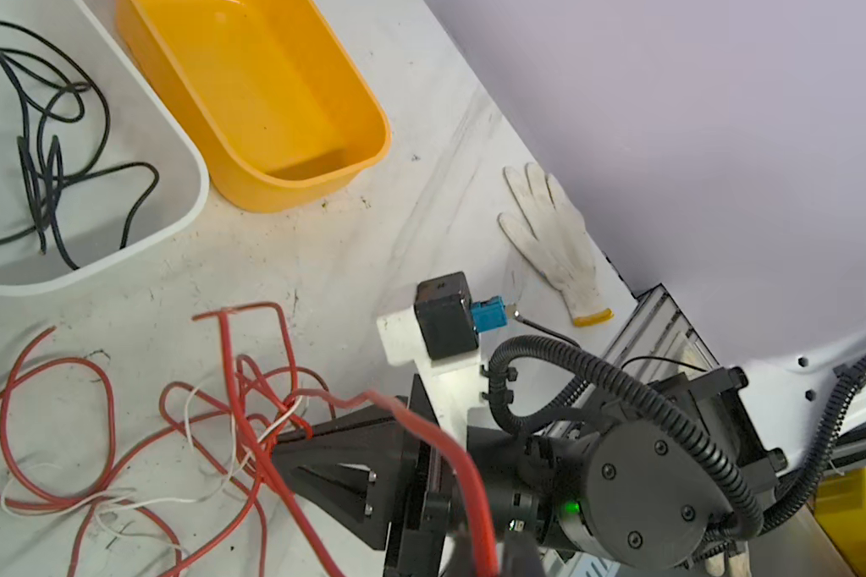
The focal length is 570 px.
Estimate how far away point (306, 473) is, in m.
0.32
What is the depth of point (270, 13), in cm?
57.9
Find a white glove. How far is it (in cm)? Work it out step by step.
Pixel: (554, 244)
Edges: (503, 169), (609, 318)
Apparent span = sqrt((609 - 503)^2 + (318 - 169)^2) = 183 px
Real span ≈ 21.9 cm
Distance from the camera = focal length * real span / apparent span = 570 * 21.9 / 183 = 68.2 cm
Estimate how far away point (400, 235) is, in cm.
57.9
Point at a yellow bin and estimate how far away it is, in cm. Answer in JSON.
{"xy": [238, 53], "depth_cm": 55.2}
